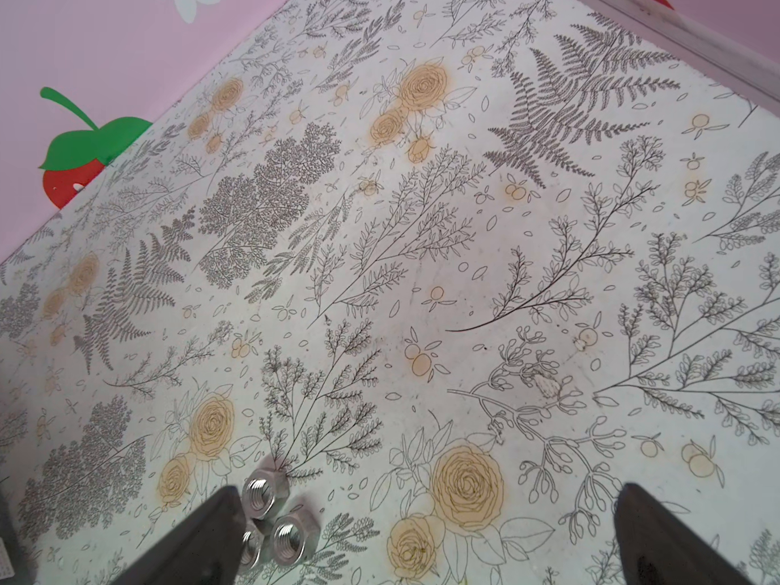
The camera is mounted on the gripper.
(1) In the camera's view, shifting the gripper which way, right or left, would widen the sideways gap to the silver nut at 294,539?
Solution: Right.
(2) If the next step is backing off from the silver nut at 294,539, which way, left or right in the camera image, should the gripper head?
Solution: Right.
